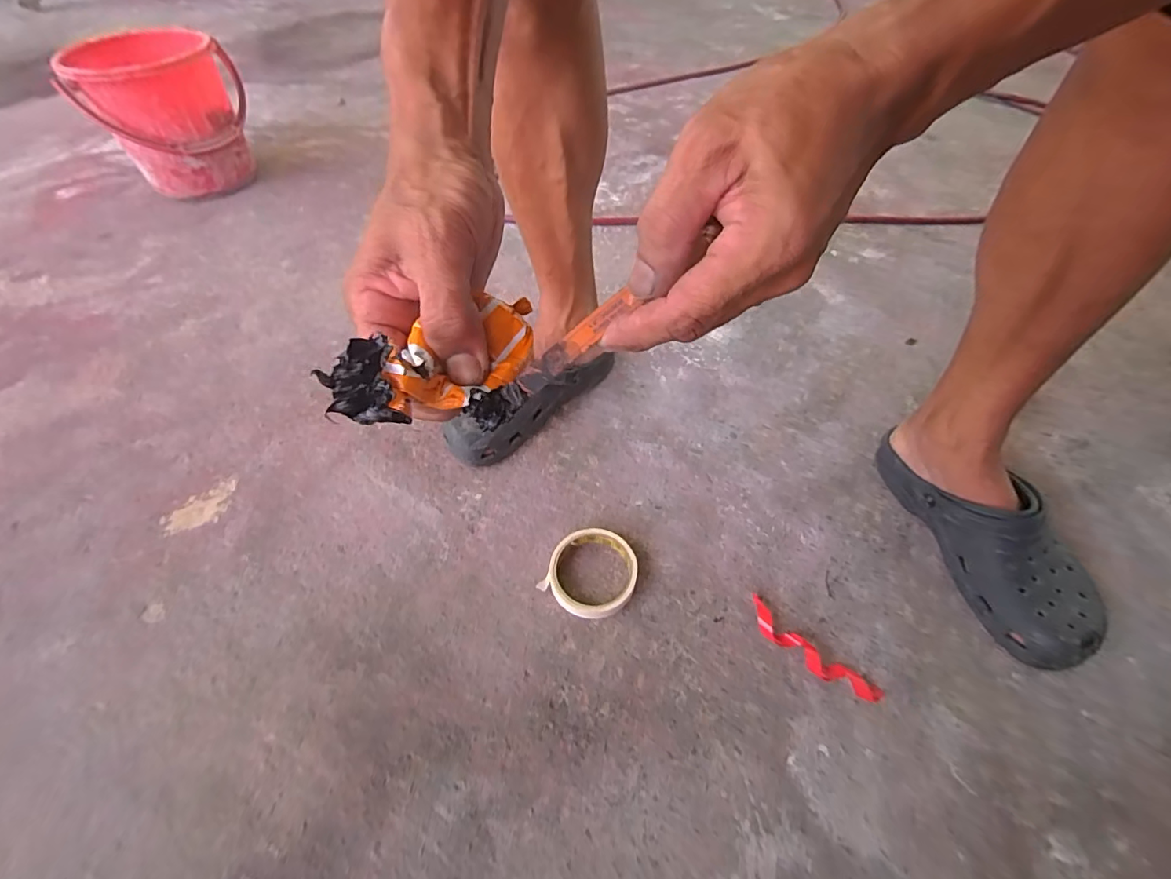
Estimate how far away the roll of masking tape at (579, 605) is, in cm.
53.0
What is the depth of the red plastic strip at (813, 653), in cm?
48.4
